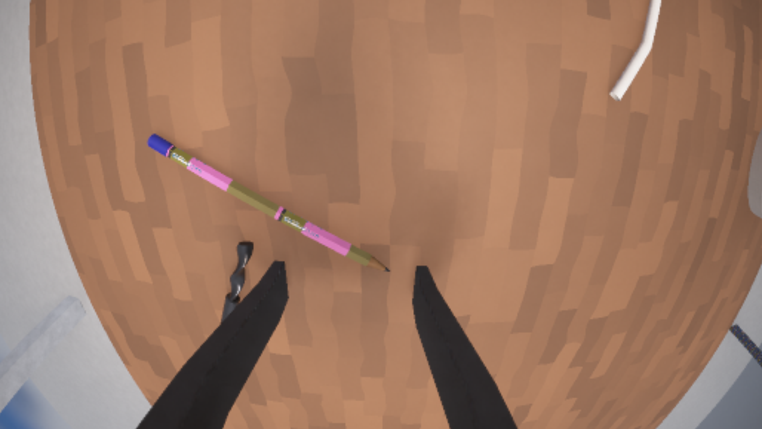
Q: In the tool frame, where vertically is the pencil at pixel (x=263, y=204) compared with the gripper's line of pointing (mm)? Use signs: + is up.
A: 43
Q: For alignment with the drill bit at pixel (x=237, y=278), is a left correction of the hand required?
A: yes
Q: Along the approach axis only, how far from the fingertips to the point at (x=223, y=256) (mm)?
A: 8
Q: how far in front of the tool tip is the point at (x=189, y=284), along the approach
[mm]
A: 10
